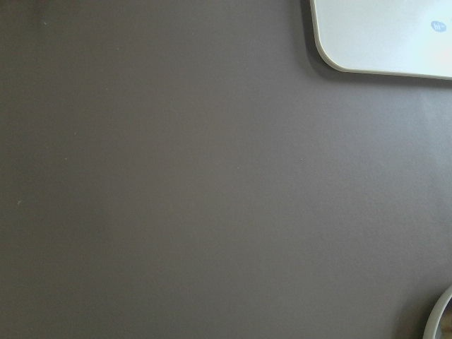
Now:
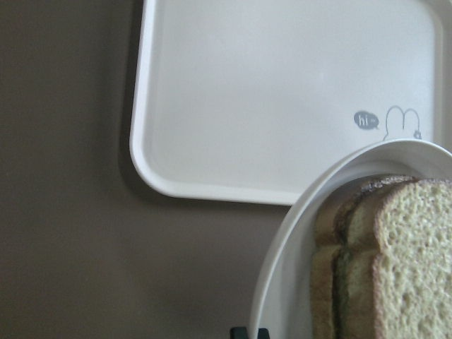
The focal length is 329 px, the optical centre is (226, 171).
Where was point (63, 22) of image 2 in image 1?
[275, 13]
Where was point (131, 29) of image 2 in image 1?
[308, 14]
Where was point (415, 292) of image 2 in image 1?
out of view
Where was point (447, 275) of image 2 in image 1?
out of view
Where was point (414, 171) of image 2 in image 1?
out of view
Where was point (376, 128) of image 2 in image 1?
out of view
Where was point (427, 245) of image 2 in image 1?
out of view
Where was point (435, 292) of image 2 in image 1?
out of view
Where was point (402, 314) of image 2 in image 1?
out of view
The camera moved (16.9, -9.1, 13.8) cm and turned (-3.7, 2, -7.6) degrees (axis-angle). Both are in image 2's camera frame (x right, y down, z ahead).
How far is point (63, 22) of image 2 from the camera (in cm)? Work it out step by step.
Match in image 1: (275, 13)
Lens distortion: small
With the camera's turn undone = (275, 13) rotated by (3.7, -2, 7.6) degrees = (287, -5)
Parallax in x = 287 - 63 = 224 px
Pixels from centre = 287 - 226 = 61 px
Depth = (focal length * move right - pixels from centre * move ahead) / parallax = (329 * 16.9 - 61 * 13.8) / 224 = (5560.1 - 841.8) / 224 = 4718.3 / 224 = 21.1 cm
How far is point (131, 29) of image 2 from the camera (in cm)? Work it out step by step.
Match in image 1: (308, 14)
Lens distortion: small
With the camera's turn undone = (308, 14) rotated by (3.7, -2, 7.6) degrees = (320, 1)
Parallax in x = 320 - 131 = 189 px
Pixels from centre = 320 - 226 = 94 px
Depth = (focal length * move right - pixels from centre * move ahead) / parallax = (329 * 16.9 - 94 * 13.8) / 189 = (5560.1 - 1297.2) / 189 = 4262.9 / 189 = 22.6 cm
